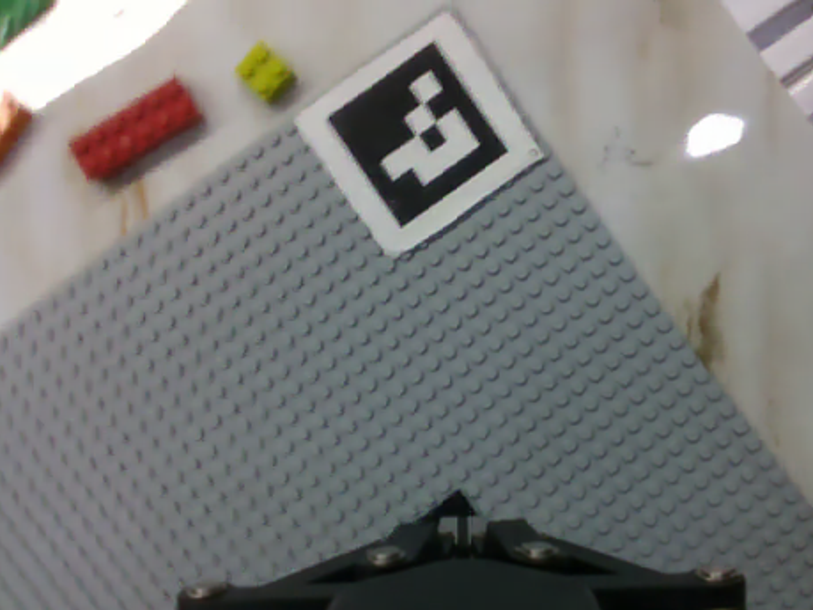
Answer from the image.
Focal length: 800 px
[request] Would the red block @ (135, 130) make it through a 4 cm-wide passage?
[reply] yes
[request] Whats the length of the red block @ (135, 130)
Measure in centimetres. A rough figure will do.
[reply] It's about 5 cm long.
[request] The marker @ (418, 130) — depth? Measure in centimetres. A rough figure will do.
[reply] 30 cm, roughly.
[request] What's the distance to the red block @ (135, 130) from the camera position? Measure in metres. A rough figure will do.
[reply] The depth is 0.30 m.
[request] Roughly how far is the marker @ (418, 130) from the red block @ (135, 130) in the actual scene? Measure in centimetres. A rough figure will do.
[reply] Estimated: 11 cm.
